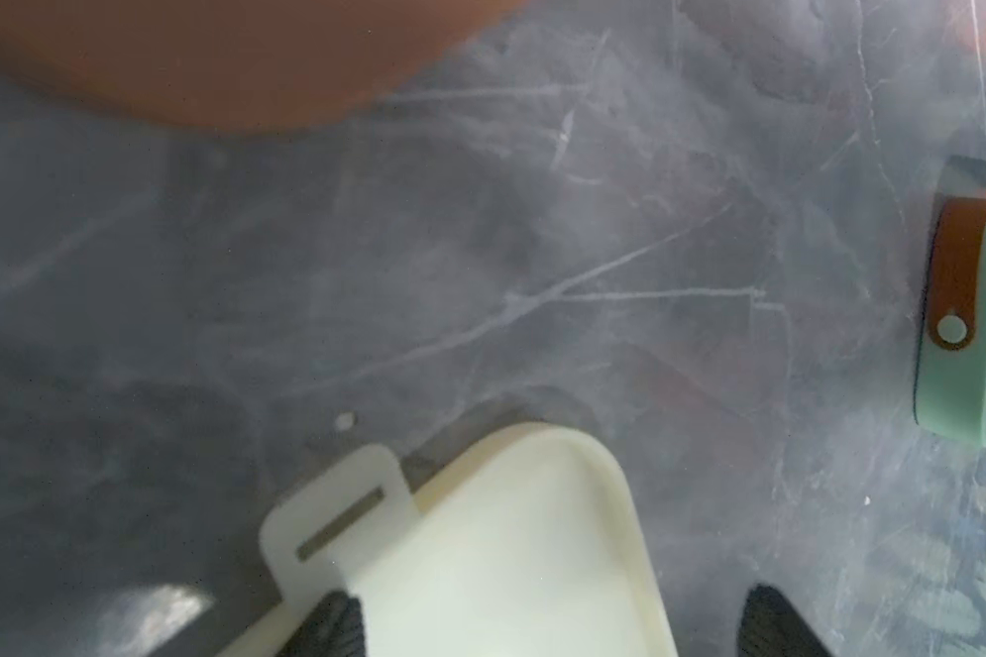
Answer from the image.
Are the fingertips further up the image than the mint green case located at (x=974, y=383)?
No
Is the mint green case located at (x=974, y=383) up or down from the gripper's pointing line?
Down
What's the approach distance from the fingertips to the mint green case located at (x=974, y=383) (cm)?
About 17.4 cm
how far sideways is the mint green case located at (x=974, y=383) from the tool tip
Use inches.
Right 7.2 in
